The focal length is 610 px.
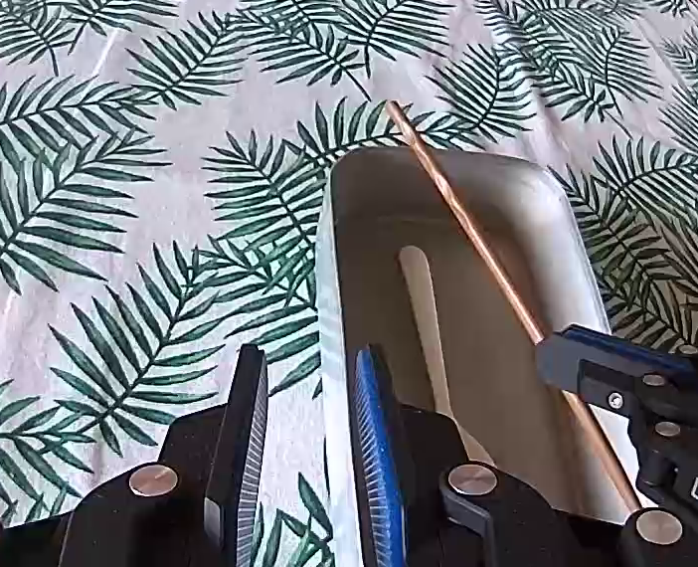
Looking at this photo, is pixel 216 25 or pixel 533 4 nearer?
pixel 216 25

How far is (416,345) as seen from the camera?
29.2cm

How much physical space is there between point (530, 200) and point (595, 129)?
15.6 centimetres

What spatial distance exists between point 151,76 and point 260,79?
7.1cm

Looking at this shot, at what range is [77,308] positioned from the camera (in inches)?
10.61

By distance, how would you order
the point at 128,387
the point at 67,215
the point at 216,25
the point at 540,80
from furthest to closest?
the point at 540,80 → the point at 216,25 → the point at 67,215 → the point at 128,387

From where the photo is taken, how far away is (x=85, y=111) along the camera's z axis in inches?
13.19

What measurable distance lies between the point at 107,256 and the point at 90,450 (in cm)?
10.0

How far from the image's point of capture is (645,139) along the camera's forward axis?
42.5cm

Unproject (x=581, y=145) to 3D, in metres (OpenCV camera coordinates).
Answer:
(0.165, -0.093, 0.403)

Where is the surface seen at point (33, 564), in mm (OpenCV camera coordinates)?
(-42, 40, 70)

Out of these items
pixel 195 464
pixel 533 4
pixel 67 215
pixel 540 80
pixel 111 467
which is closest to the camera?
pixel 195 464

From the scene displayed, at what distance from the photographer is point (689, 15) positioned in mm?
581

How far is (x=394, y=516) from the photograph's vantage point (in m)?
0.080

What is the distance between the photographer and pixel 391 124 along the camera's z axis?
14.77 inches

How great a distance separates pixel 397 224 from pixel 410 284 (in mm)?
36

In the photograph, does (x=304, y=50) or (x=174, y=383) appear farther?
(x=304, y=50)

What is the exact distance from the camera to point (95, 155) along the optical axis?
12.51 inches

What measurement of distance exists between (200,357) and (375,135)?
0.179m

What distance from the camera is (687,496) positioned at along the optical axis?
0.125 meters

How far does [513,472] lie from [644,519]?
0.207 m

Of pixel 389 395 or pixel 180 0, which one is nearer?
pixel 389 395

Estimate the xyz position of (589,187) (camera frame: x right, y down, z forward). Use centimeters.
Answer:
(16.0, -6.0, 38.0)
